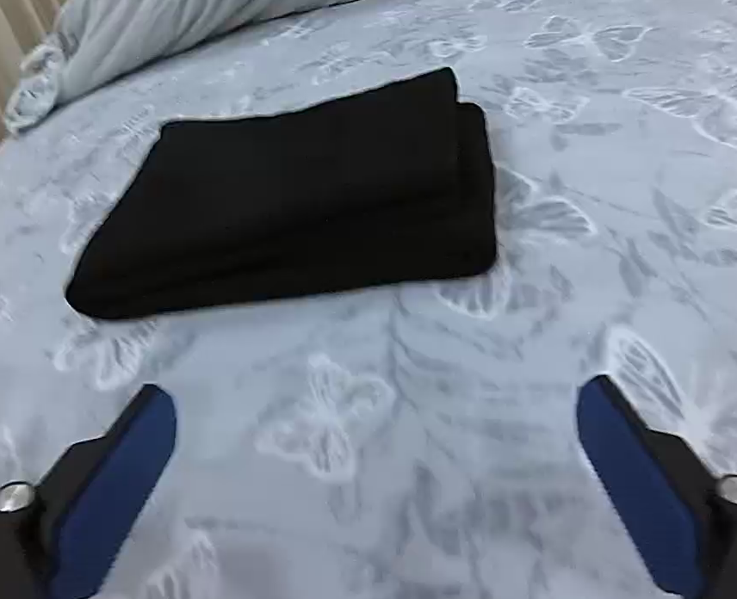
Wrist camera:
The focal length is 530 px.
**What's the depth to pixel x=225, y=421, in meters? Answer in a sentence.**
In this image, the depth of pixel x=225, y=421 is roughly 0.276 m.

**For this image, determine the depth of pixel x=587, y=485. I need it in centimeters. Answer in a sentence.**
Relative to the camera, pixel x=587, y=485 sits at a depth of 20.0 cm.

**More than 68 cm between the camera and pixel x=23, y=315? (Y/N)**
N

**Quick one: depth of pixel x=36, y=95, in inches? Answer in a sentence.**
From the viewpoint of this photo, pixel x=36, y=95 is 32.8 in away.

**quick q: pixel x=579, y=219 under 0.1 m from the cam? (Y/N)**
N

